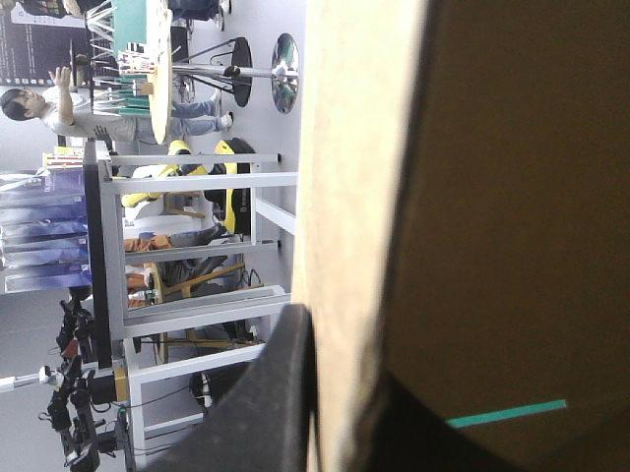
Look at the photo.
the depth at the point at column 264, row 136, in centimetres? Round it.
311 cm
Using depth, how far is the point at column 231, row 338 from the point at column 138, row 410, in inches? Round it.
64 in
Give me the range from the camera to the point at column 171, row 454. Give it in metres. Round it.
0.06 m
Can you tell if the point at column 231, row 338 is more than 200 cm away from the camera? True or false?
true
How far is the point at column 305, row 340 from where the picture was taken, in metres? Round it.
0.10 m
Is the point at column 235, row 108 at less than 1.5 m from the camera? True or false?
false
